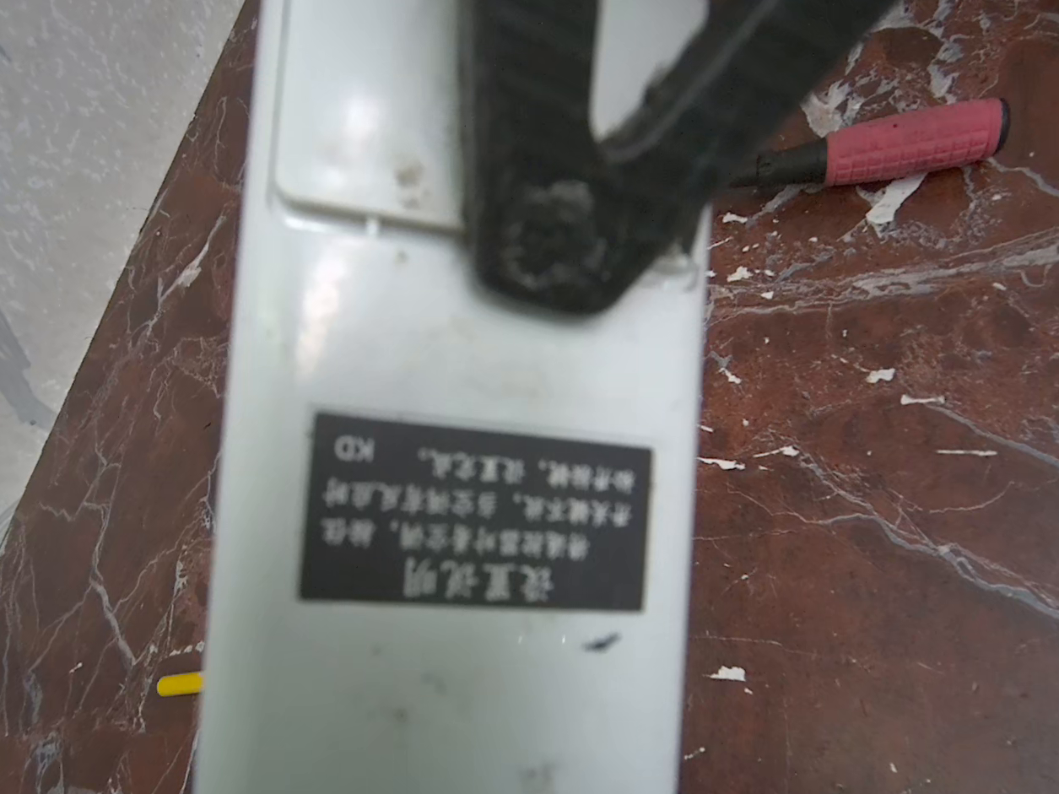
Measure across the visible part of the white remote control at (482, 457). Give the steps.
Real size ≈ 5.1 cm
Edges: (222, 437), (693, 474)
Size in the image = √((693 - 222)² + (474 - 437)²) = 472 px
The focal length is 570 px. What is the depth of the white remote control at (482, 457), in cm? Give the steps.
Distance = focal length × real size / size in the image = 570 × 5.1 / 472 = 6.2 cm
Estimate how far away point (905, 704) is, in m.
0.180
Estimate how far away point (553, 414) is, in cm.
6.0
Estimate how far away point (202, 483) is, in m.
0.371
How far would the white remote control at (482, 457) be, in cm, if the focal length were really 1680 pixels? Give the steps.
Distance = focal length × real size / size in the image = 1680 × 5.1 / 472 = 18.2 cm
